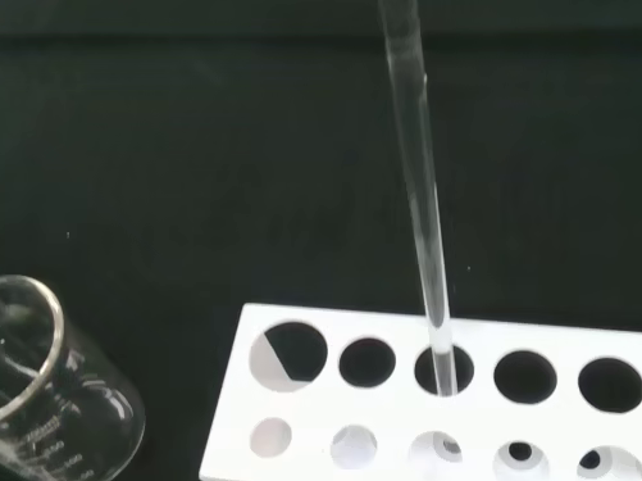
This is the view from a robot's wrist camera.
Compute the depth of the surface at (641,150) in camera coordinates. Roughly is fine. The surface at (641,150) lies at roughly 42 cm from the camera.
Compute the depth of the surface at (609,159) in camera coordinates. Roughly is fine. The surface at (609,159) lies at roughly 42 cm from the camera.
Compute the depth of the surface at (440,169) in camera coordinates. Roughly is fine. The surface at (440,169) lies at roughly 44 cm from the camera.
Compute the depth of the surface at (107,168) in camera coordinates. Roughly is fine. The surface at (107,168) lies at roughly 49 cm from the camera.
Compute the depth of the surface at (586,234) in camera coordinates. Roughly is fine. The surface at (586,234) lies at roughly 40 cm from the camera.
